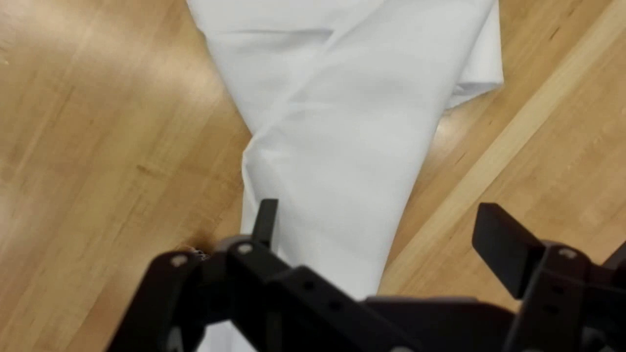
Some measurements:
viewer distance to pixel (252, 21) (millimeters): 239
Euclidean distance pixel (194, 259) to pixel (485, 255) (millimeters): 116
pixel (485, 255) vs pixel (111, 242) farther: pixel (111, 242)
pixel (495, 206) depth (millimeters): 150
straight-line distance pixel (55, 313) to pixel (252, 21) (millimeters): 297
